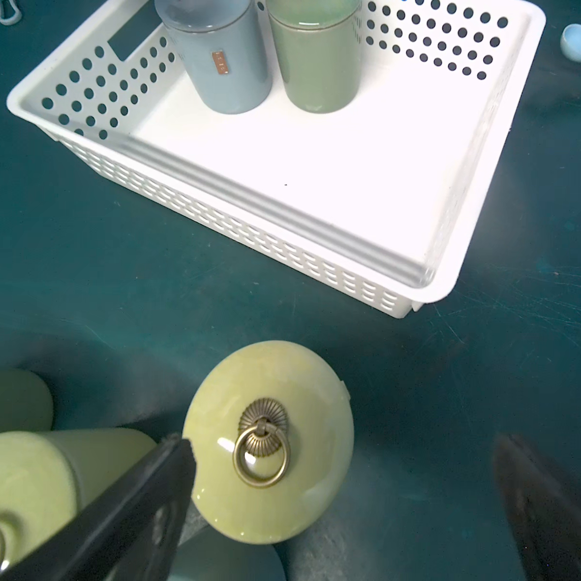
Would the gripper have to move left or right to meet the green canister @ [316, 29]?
left
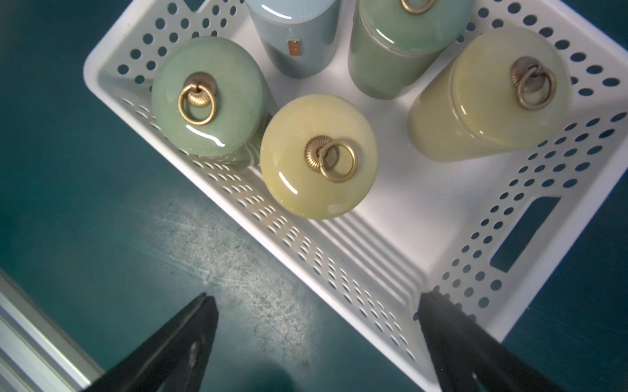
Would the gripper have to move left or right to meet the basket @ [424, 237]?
right
